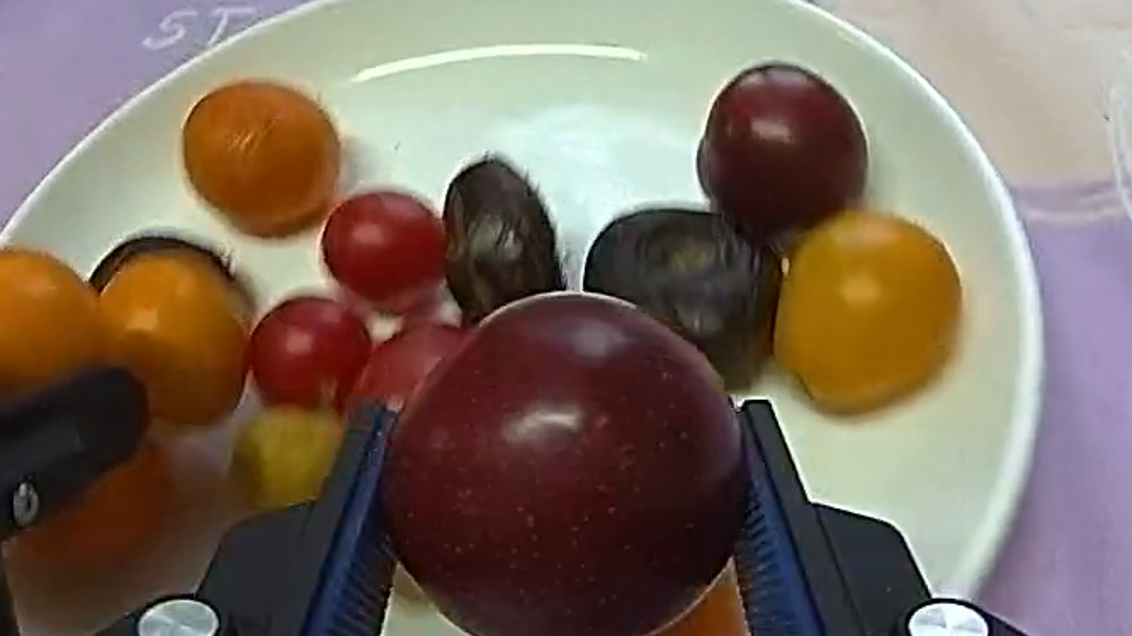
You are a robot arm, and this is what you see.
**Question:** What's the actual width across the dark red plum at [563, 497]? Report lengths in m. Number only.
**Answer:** 0.039

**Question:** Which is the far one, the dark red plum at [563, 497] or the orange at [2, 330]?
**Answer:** orange

